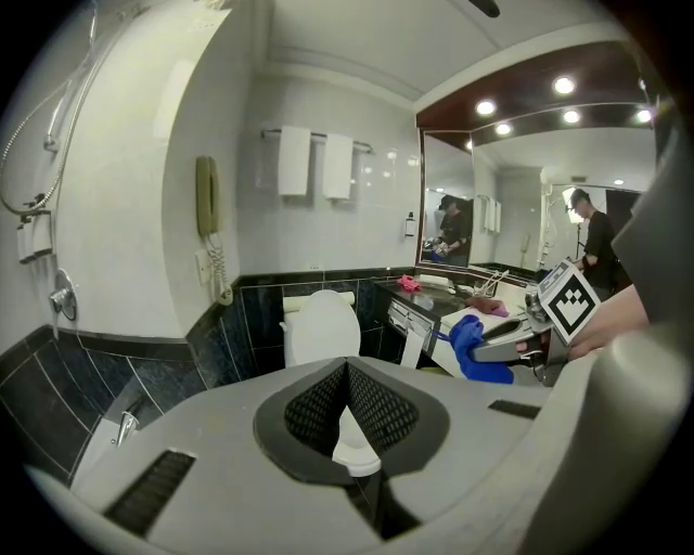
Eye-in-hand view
Is the toilet seen at x=322, y=326 located more distant from the camera compared to pixel x=476, y=332? (Y/N)
Y
Can you tell how far pixel x=293, y=300 is from the camera?
Somewhere near 86.2 centimeters.
If you measured straight from pixel x=401, y=195 to pixel x=427, y=267 with a ruler, what would you get?
My estimate is 54.6 centimeters.
How far does pixel x=427, y=267 lie from the point of view of this shot?
Pixel x=427, y=267 sits about 113.7 centimeters away.
Need depth of pixel x=401, y=371 from the camera.
About 6.7 centimeters.
At what distance from the camera does pixel x=401, y=195 appear?
Looks like 100.7 centimeters.
Give the range difference of pixel x=298, y=128 relative to pixel x=221, y=270.
Roughly 21.0 centimeters farther from the camera.
What distance separates the toilet seen at x=322, y=326 from pixel x=293, y=300?
The distance is about 22.6 centimeters.
